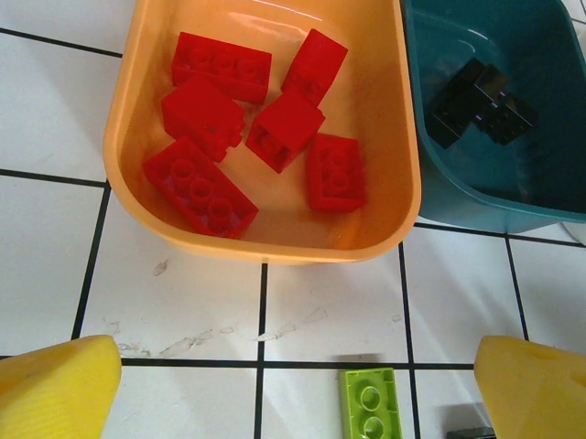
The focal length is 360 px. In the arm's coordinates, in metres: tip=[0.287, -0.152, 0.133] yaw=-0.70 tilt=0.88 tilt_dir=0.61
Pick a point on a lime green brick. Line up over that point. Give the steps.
Lime green brick: at (367, 390)
Going straight down, the gripper lands at: (227, 360)
Offset right in the picture ≈ 0.082 m
Offset up in the picture ≈ -0.017 m
Picture right, in the arm's axes = (cos(yaw), sin(yaw)) = (cos(-0.70), sin(-0.70)) = (0.765, -0.644)
Picture up, in the arm's axes = (-sin(yaw), cos(yaw)) = (0.644, 0.765)
Move = offset right * picture right + offset up * picture up = 0.082 * (0.765, -0.644) + (-0.017) * (0.644, 0.765) = (0.052, -0.066) m
Target = tip + move = (0.287, -0.152) + (0.052, -0.066) = (0.339, -0.218) m
Distance to move = sqrt(0.052^2 + (-0.066)^2) = 0.084 m
Lined up before moving (within 0.02 m)? 0.084 >= 0.02, so no
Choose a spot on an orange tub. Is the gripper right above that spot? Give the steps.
Orange tub: at (367, 105)
Going straight down, the gripper lands at: (227, 360)
Offset right in the picture ≈ 0.086 m
Offset up in the picture ≈ 0.174 m
Picture right, in the arm's axes = (cos(yaw), sin(yaw)) = (cos(-0.70), sin(-0.70)) = (0.765, -0.644)
Picture up, in the arm's axes = (-sin(yaw), cos(yaw)) = (0.644, 0.765)
Move = offset right * picture right + offset up * picture up = 0.086 * (0.765, -0.644) + 0.174 * (0.644, 0.765) = (0.178, 0.078) m
Target = tip + move = (0.287, -0.152) + (0.178, 0.078) = (0.465, -0.074) m
Distance to move = sqrt(0.178^2 + 0.078^2) = 0.194 m
Lined up (within 0.02 m)? 0.194 >= 0.02, so no
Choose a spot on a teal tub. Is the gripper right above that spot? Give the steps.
Teal tub: at (526, 185)
Going straight down, the gripper lands at: (227, 360)
Offset right in the picture ≈ 0.245 m
Offset up in the picture ≈ 0.142 m
Picture right, in the arm's axes = (cos(yaw), sin(yaw)) = (cos(-0.70), sin(-0.70)) = (0.765, -0.644)
Picture up, in the arm's axes = (-sin(yaw), cos(yaw)) = (0.644, 0.765)
Move = offset right * picture right + offset up * picture up = 0.245 * (0.765, -0.644) + 0.142 * (0.644, 0.765) = (0.279, -0.049) m
Target = tip + move = (0.287, -0.152) + (0.279, -0.049) = (0.566, -0.201) m
Distance to move = sqrt(0.279^2 + (-0.049)^2) = 0.283 m
Lined up (within 0.02 m)? 0.283 >= 0.02, so no
